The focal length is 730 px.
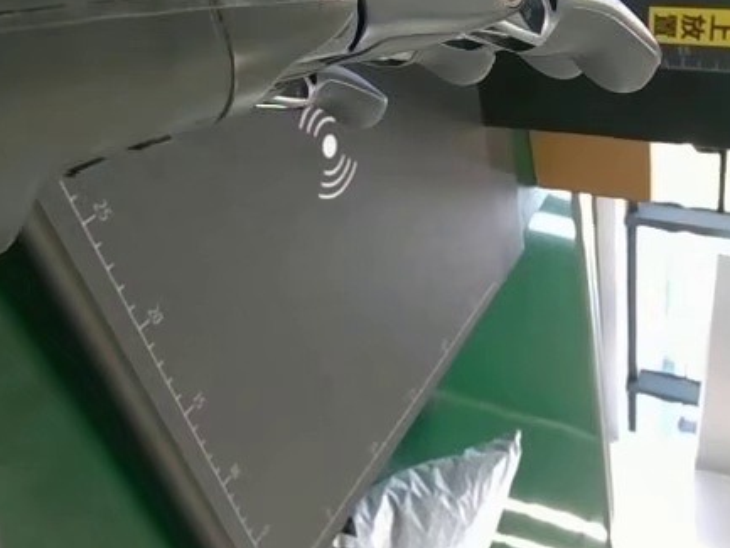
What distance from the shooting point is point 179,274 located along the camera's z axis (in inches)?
11.15

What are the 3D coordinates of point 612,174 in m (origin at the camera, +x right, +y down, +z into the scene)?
(0.205, -0.082, 0.577)

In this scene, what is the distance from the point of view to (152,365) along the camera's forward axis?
0.281m

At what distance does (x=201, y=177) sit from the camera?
0.929ft

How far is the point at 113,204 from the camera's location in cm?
25.3

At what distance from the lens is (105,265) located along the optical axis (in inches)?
10.08

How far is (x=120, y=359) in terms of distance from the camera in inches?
10.75

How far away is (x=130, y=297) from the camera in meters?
0.267

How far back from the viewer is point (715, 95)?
0.372m

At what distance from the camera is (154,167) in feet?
0.865

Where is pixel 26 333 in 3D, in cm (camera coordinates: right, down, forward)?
(-11.6, 2.0, 27.2)

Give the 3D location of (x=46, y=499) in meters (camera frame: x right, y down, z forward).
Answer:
(-0.117, 0.084, 0.293)
